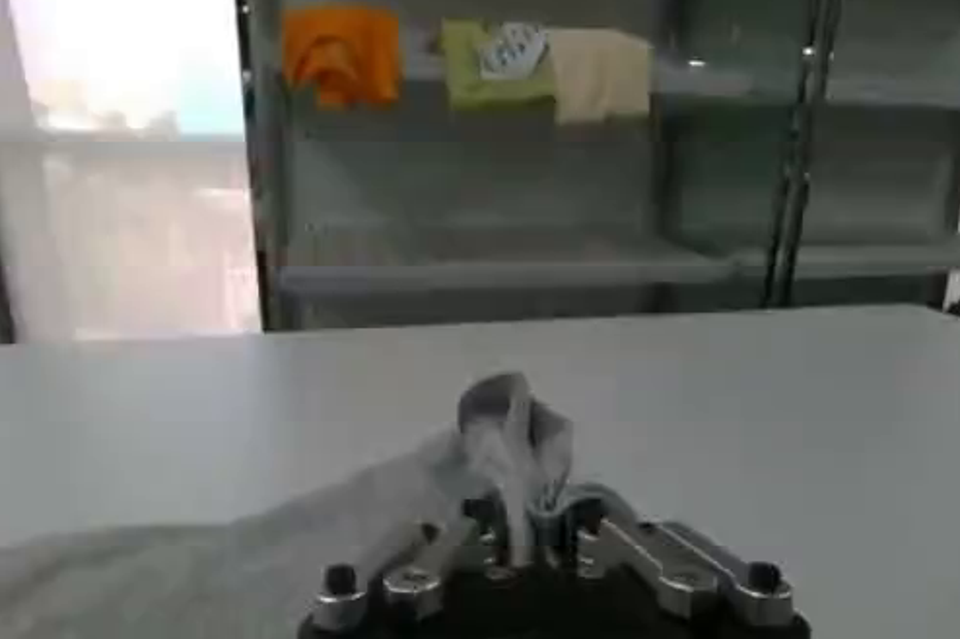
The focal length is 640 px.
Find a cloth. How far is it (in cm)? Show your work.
Pixel: (342, 41)
Endpoints: (284, 59), (398, 54)
Span in pixels = √((398 - 284)² + (59 - 54)²) = 114 px
Actual span ≈ 18.0 cm
Distance from the camera = focal length · actual span / span in pixels = 640 · 18.0 / 114 = 101.1 cm
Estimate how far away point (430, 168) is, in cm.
147.1
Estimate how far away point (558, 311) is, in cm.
163.1
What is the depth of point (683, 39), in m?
1.523
